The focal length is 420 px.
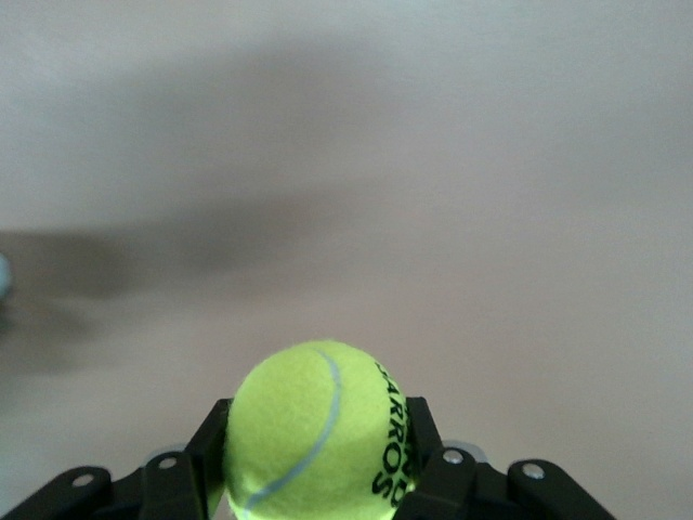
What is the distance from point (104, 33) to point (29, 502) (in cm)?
36.2

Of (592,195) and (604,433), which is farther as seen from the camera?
(604,433)

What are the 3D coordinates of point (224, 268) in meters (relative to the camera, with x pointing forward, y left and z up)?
(0.442, 0.131, -0.007)

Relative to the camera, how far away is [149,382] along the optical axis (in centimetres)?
52.6

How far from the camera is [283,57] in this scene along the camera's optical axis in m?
0.34

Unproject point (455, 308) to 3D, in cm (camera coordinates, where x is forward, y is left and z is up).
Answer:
(46.4, -11.8, -5.1)

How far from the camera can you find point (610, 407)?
539 millimetres

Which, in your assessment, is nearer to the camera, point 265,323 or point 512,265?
point 512,265

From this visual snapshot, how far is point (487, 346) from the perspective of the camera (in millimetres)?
491

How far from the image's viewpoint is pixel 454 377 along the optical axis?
516 mm

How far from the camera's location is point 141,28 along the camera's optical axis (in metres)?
0.33

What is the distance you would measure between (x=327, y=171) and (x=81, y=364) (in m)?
0.39

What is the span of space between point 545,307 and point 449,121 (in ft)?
0.77

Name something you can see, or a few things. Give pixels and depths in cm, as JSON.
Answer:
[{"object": "tennis ball", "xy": [316, 434], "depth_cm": 11.2}]

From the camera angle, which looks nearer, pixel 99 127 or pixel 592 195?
pixel 99 127

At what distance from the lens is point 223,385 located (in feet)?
1.72

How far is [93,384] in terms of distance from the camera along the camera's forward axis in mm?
528

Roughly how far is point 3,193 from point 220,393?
1.044 ft
